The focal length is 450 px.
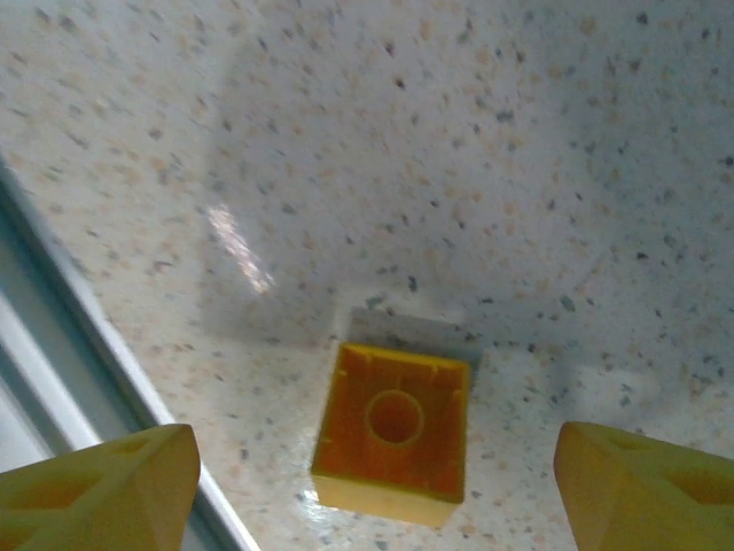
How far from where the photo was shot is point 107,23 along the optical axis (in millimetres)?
111

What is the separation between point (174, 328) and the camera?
122 millimetres

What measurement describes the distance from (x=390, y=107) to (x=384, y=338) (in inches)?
2.24

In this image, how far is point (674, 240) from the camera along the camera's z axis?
10.5 centimetres

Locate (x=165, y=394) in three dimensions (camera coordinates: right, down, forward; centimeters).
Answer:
(-5.7, 3.2, 12.6)

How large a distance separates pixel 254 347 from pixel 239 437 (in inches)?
1.08

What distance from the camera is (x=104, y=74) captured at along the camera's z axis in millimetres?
113

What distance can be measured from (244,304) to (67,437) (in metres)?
0.071

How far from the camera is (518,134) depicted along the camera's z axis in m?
0.105

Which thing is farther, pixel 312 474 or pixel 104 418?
pixel 104 418

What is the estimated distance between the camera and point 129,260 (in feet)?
0.395

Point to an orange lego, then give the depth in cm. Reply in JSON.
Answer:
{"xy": [393, 427], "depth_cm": 10.4}

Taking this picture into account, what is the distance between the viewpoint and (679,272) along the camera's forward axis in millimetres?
106

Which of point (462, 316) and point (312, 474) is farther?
point (462, 316)

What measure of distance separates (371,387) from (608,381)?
0.060m

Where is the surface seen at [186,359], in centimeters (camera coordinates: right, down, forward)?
(-5.0, 2.2, 12.3)

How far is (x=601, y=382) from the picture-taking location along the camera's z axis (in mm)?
112

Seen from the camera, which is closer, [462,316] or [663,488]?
[663,488]
